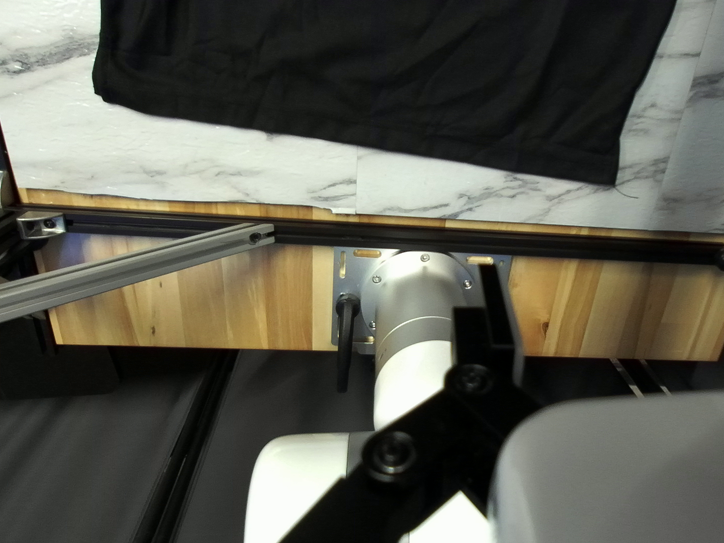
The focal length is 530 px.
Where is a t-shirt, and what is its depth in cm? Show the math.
Pixel: (489, 83)
Endpoints: (96, 91), (635, 91)
Apparent size = 635 - 96 = 539 px
Actual size ≈ 47.4 cm
Distance = focal length · actual size / apparent size = 530 · 47.4 / 539 = 46.6 cm
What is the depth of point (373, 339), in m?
0.590
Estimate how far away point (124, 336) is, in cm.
57.0
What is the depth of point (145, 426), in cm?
91.3
